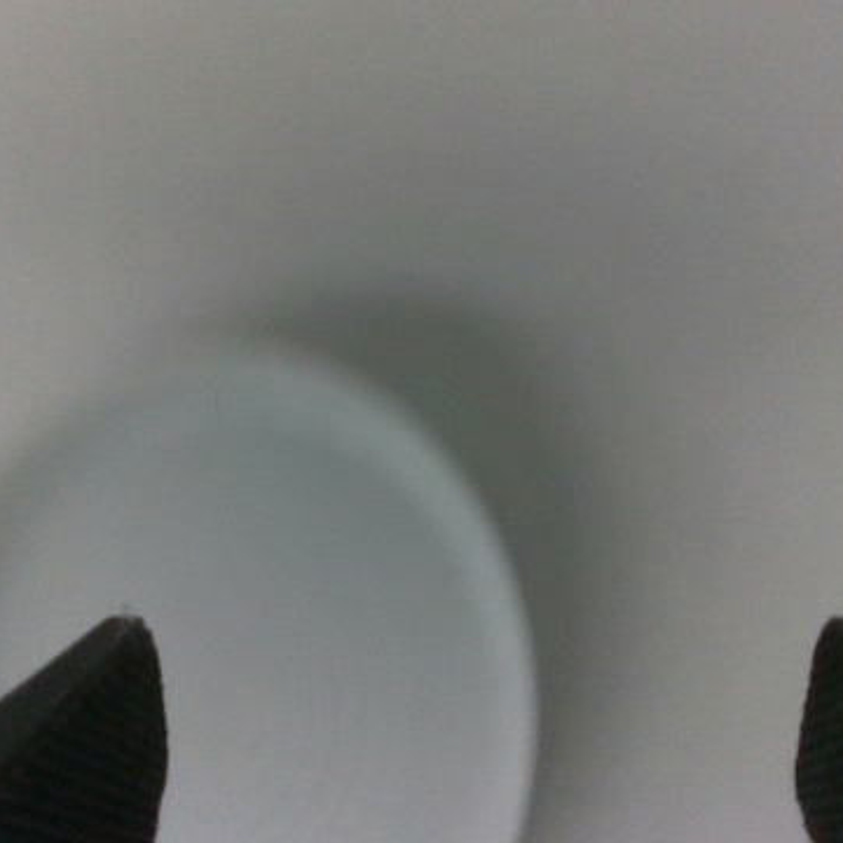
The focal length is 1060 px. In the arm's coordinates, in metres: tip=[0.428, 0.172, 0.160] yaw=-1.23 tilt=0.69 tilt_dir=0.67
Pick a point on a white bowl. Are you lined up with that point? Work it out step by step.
White bowl: at (237, 612)
Spot straight below the gripper: (611, 733)
Gap right in the picture ≈ -0.099 m
Gap up in the picture ≈ 0.032 m
Picture right, in the arm's axes = (cos(yaw), sin(yaw)) = (cos(-1.23), sin(-1.23)) = (0.334, -0.942)
Picture up, in the arm's axes = (-sin(yaw), cos(yaw)) = (0.942, 0.334)
Move = gap right · picture right + gap up · picture up = -0.099 · (0.334, -0.942) + 0.032 · (0.942, 0.334) = (-0.003, 0.104) m
Goal = tip + move = (0.428, 0.172) + (-0.003, 0.104) = (0.425, 0.276) m
Distance to move = √((-0.003)² + 0.104²) = 0.104 m
Lined up (within 0.02 m)? 0.104 ≥ 0.02, so no
